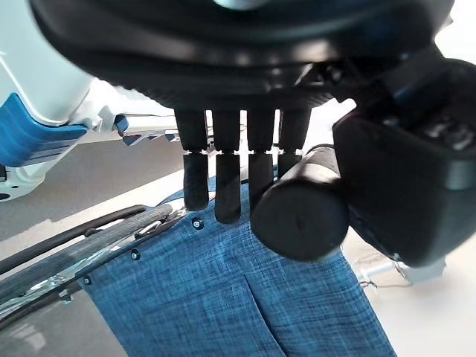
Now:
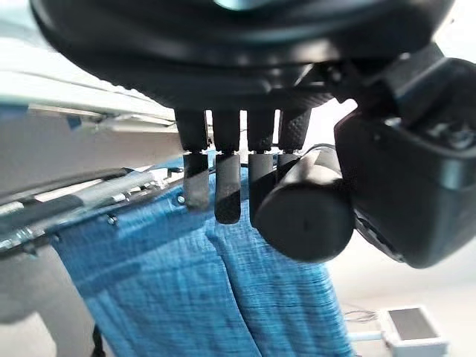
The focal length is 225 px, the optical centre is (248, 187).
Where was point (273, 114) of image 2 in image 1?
on the gripper
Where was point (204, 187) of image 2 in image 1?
moved
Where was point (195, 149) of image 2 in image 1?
on the gripper
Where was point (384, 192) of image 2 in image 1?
on the gripper
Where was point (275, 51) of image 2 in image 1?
on the gripper
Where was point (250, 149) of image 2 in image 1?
on the gripper
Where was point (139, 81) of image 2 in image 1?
on the gripper
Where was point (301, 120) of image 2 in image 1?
on the gripper
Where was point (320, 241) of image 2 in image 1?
on the gripper
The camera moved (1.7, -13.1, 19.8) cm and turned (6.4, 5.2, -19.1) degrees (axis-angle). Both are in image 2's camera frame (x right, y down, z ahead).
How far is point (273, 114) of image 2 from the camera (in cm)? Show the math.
Same point in image 1: it moves with the camera, so can't triangulate
Depth ≈ 11.3 cm
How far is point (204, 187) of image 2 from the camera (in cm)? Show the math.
Same point in image 1: it moved, so can't triangulate
Depth ≈ 12.9 cm
